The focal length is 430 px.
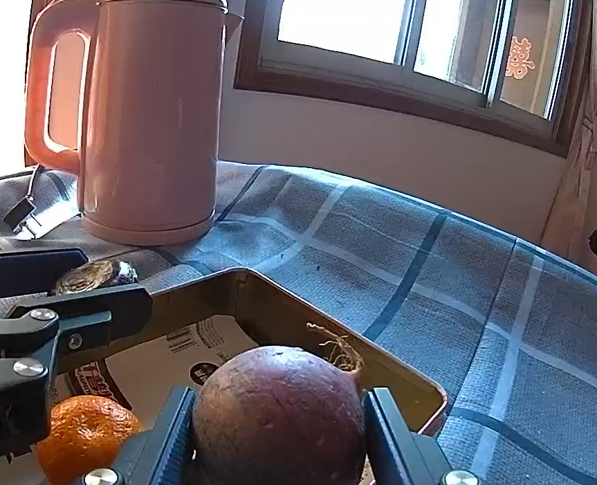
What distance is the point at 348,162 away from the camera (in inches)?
53.21

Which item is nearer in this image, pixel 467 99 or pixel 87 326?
pixel 87 326

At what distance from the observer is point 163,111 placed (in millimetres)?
336

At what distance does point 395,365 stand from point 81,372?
16.1 cm

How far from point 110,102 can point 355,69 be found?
3.606ft

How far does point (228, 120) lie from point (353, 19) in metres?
0.56

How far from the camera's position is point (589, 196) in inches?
80.04

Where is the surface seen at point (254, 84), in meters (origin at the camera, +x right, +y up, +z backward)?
(-0.116, 0.433, -1.098)

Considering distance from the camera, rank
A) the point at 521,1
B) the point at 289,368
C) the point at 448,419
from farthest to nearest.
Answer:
the point at 521,1 > the point at 448,419 > the point at 289,368

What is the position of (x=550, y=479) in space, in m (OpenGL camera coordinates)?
(0.148, -0.131, -0.184)

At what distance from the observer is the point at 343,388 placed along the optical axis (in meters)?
0.10

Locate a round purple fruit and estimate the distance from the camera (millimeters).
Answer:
(280, 436), 86 millimeters

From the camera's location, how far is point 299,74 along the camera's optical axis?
1154mm

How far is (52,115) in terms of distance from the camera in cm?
88.3

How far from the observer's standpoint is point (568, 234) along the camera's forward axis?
1.97 meters

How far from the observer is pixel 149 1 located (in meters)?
0.29

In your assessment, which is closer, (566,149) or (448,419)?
(448,419)

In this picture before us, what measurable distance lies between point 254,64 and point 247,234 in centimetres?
83.1
